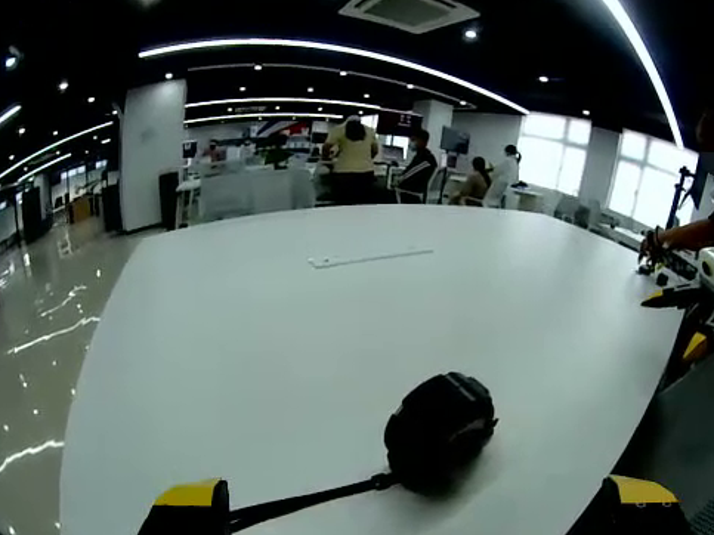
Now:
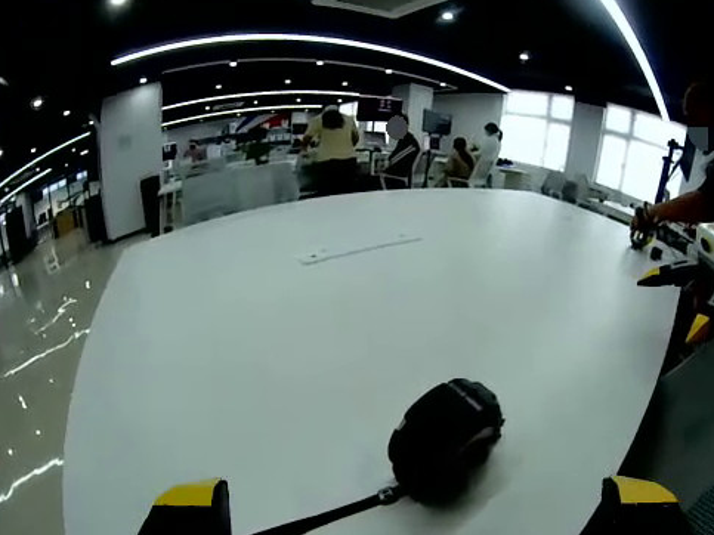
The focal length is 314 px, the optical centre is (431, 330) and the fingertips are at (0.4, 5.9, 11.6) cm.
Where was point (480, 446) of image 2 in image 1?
[474, 439]
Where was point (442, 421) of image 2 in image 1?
[436, 410]
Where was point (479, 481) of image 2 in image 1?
[473, 473]
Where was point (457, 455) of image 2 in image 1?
[448, 443]
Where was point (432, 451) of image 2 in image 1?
[425, 438]
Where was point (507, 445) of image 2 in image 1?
[504, 444]
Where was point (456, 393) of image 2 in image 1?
[450, 384]
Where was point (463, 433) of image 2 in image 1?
[455, 423]
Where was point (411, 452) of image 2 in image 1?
[405, 439]
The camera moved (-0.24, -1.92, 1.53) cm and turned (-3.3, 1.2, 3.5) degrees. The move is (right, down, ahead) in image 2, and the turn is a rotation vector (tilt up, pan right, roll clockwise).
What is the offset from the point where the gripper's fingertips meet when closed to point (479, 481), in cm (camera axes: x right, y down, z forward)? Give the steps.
Match in image 1: (473, 473)
Lens distortion: significant, but it mostly cancels in the depth
Corrected for the turn = (473, 473) rotated by (3.3, -1.2, -3.5) degrees = (473, 449)
Disparity in y = 449 − 481 = -32 px
Pixels from centre = 449 − 330 = 119 px
Depth = (focal length × move down − pixels from centre × move ahead) ÷ disparity = (314 × (-1.92) − 119 × 1.53) ÷ (-32) = (-602.88 − 182.07) ÷ (-32) = -784.95 ÷ (-32) = 24.5 cm
Right of the camera ≈ 4.1 cm
Down from the camera ≈ 12.9 cm
Offset = (right, down, depth) − fingertips = (4.1, 12.9, 24.5) − (0.4, 5.9, 11.6) = (3.7, 7.0, 12.9) cm
Would the fingertips close on that exact spot? no
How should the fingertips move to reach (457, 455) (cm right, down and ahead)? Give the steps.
Match in image 1: (448, 443)
Lens distortion: too large to triangulate
Depth by eye ≈ 19.4 cm
Right of the camera ≈ 1.7 cm
Down from the camera ≈ 8.2 cm
Offset = (right, down, depth) − fingertips = (1.7, 8.2, 19.4) − (0.4, 5.9, 11.6) = (1.3, 2.3, 7.8) cm
Would the fingertips close on that exact spot? no
